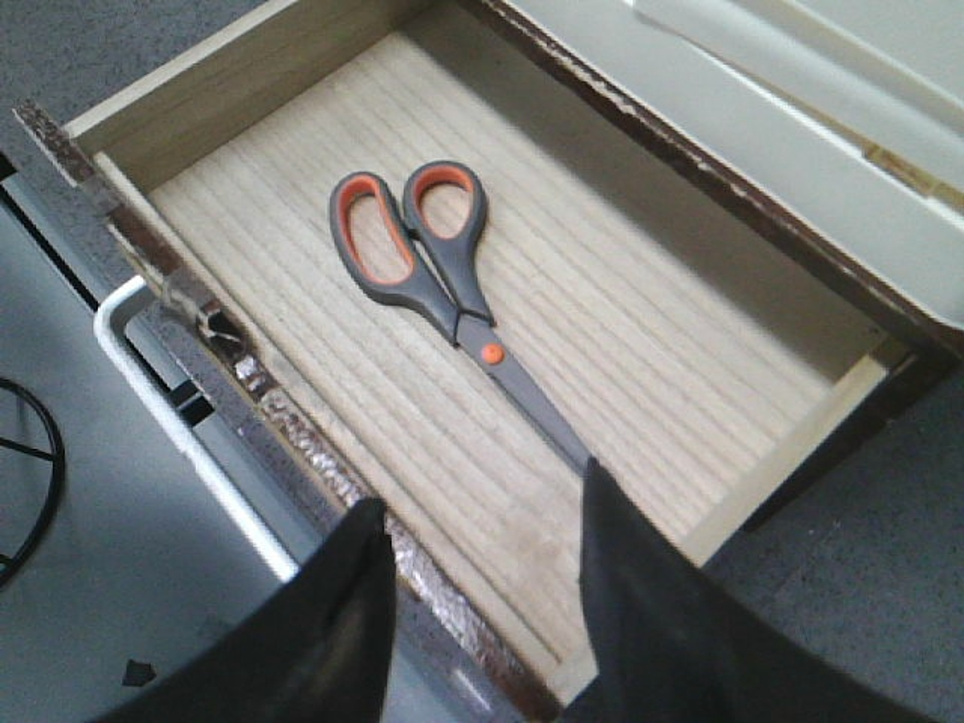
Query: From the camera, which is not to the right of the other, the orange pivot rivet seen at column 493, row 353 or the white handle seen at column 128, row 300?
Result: the white handle
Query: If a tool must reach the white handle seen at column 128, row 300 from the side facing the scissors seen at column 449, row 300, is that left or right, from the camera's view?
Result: right
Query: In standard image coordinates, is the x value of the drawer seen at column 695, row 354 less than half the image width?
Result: no
